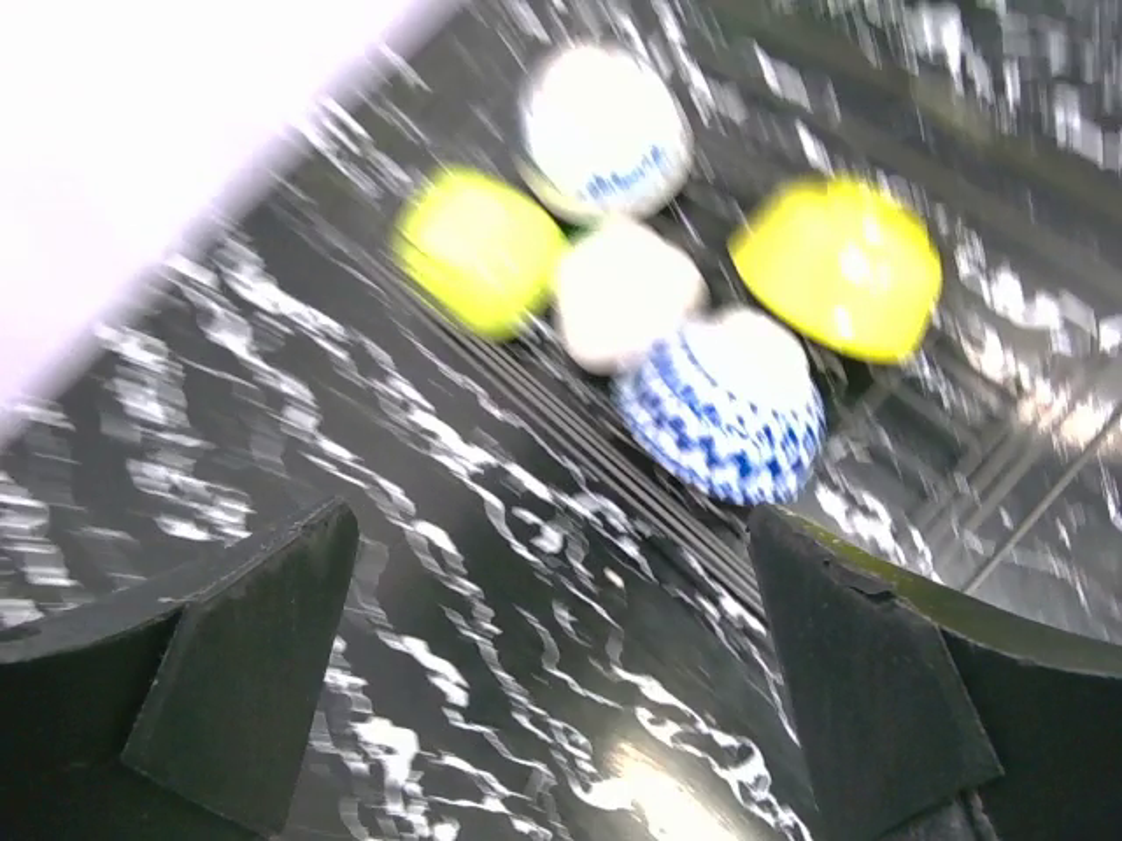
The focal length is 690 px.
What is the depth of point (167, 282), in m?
0.561
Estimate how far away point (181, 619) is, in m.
0.078
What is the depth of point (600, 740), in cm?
40.0
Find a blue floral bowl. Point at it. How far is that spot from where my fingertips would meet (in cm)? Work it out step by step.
Where the fingertips would meet: pixel (554, 515), depth: about 14.9 cm
Blue floral bowl: pixel (723, 409), depth: about 32.5 cm
Ahead = object depth - fingertip depth = 32.5 - 14.9 = 17.6 cm
Right of the fingertips: about 7.8 cm
Down from the fingertips: about -2.8 cm
Straight-line distance = sqrt(ahead^2 + right^2 + down^2) = sqrt(17.6^2 + 7.8^2 + (-2.8)^2) = 19.5 cm
